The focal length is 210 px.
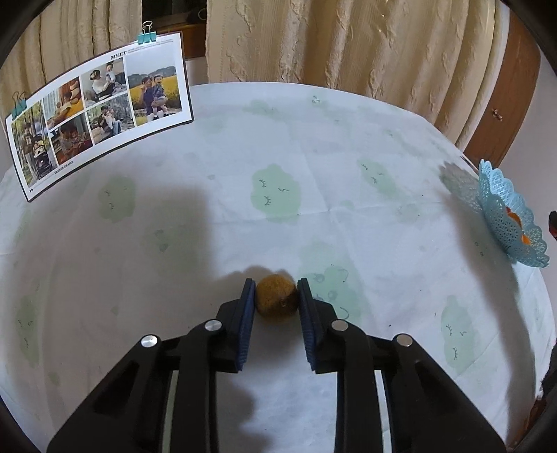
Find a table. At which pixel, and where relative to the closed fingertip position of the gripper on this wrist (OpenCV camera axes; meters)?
(313, 146), offset (0.044, -0.133, 0.106)

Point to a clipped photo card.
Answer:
(101,112)

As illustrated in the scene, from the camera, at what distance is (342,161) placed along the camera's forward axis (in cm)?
22.5

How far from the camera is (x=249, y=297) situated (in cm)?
10.3

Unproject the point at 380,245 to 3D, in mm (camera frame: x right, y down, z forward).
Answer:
(84, 12, 160)

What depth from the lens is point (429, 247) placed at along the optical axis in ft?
0.54

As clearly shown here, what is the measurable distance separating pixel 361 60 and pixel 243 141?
576 millimetres

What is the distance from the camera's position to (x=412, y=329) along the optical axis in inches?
4.65

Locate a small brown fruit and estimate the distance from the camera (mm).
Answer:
[277,296], 112 mm

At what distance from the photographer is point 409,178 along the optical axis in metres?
0.23

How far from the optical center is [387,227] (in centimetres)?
17.3

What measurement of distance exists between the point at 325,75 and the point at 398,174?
0.44 meters

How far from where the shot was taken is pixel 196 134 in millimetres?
235

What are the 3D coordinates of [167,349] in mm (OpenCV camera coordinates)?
(-43, 47, 67)

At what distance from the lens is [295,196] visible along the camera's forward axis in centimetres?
18.3

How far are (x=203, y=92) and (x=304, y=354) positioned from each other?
15.03 inches

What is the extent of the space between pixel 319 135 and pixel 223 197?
16.2 cm

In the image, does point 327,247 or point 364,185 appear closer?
point 327,247

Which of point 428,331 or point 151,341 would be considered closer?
point 151,341
